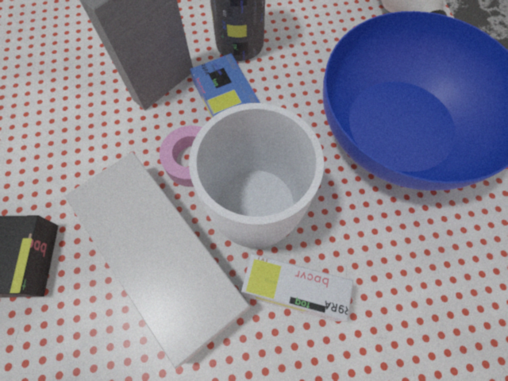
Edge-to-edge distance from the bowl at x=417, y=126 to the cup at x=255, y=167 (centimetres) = 3.5 cm
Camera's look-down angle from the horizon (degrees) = 68 degrees
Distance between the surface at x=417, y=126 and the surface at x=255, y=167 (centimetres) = 16.4 cm
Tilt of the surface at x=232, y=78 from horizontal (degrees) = 0 degrees
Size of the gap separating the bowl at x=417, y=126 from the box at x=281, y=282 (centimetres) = 8.4 cm
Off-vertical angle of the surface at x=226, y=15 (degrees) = 0 degrees
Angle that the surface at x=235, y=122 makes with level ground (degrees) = 90 degrees
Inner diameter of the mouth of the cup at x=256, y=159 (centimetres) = 7.8 cm
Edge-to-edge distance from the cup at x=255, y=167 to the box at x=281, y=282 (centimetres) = 0.9 cm
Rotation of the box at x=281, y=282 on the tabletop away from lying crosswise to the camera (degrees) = 15 degrees
